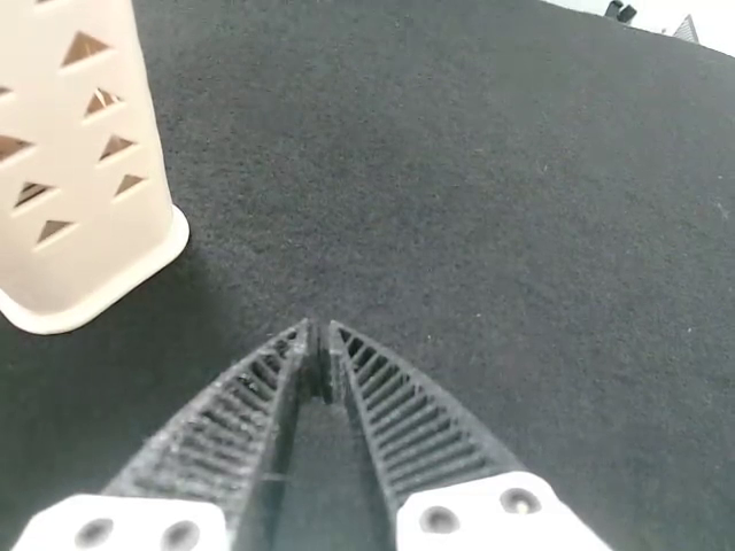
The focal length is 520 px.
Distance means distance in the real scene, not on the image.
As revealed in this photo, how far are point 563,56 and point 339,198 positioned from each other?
0.184 metres

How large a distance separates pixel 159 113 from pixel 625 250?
226mm

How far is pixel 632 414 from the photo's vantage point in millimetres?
192

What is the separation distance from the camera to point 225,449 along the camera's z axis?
94 millimetres

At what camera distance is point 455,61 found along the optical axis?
0.994ft

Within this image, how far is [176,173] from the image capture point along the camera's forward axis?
0.231m

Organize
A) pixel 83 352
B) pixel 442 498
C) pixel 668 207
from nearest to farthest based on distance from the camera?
1. pixel 442 498
2. pixel 83 352
3. pixel 668 207

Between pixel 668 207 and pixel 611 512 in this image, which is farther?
pixel 668 207

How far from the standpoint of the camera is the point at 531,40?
32.4cm

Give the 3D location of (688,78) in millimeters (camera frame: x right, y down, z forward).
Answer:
(201, -117, 321)

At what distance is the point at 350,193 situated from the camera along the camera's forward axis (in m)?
0.237

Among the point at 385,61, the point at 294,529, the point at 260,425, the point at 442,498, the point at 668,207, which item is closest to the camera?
the point at 442,498

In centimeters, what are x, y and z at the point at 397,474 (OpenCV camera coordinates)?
(0.6, 3.5, 8.9)

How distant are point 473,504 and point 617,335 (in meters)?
0.158

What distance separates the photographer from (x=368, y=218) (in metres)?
0.230

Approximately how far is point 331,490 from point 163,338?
0.079m

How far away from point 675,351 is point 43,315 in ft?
0.782

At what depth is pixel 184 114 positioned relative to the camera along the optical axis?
0.253 m

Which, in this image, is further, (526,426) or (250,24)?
(250,24)

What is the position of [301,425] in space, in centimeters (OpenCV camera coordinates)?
(-2.0, 5.2, 17.4)

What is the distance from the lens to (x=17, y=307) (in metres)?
0.182

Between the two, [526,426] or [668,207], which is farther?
[668,207]

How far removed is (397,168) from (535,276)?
81 mm
